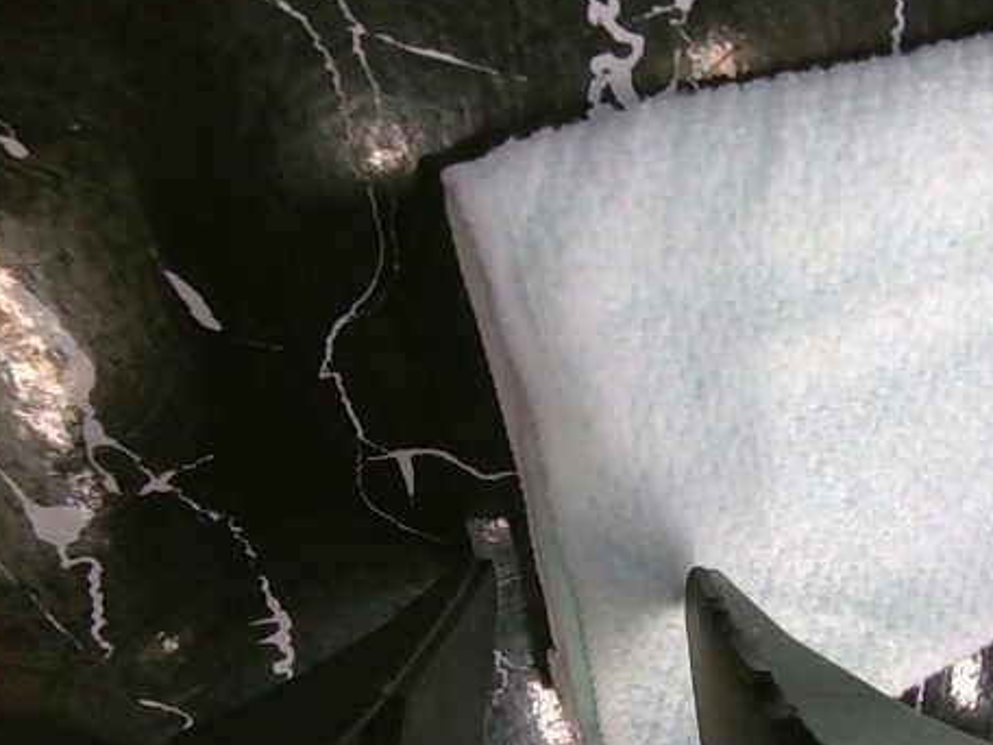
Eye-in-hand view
the towel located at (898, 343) distance from viewpoint (centimeters):
15.4
side shift to align with the towel (centimeters; positive means right):
5.6
